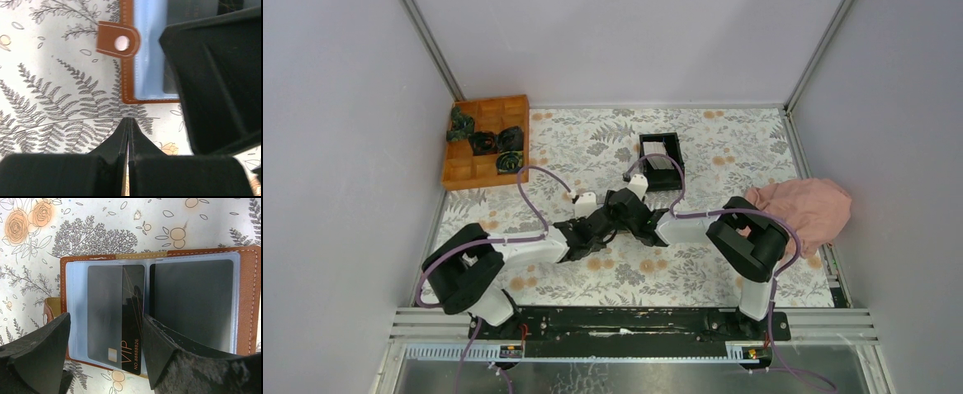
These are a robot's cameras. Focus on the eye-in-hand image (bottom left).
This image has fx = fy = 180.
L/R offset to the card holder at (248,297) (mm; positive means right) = 89
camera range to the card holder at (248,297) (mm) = 110
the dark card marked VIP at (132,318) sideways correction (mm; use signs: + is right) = 21
